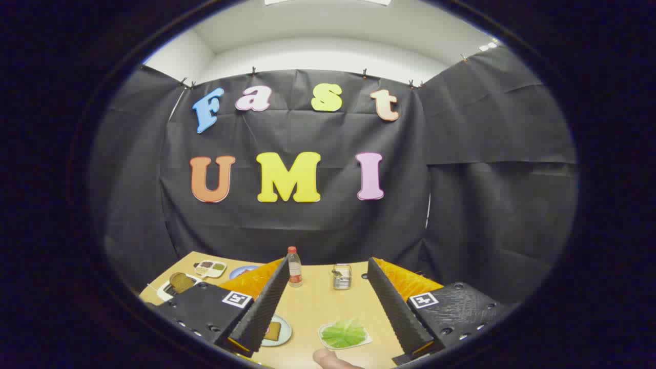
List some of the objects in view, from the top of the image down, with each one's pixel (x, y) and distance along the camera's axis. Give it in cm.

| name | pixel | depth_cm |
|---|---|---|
| yellow letter | [326, 98] | 88.0 |
| pink letter | [255, 98] | 79.9 |
| orange letter | [384, 100] | 91.7 |
| orange letter | [199, 165] | 74.6 |
| yellow letter | [302, 174] | 88.7 |
| pink letter | [370, 189] | 92.8 |
| plastic bottle | [295, 280] | 55.7 |

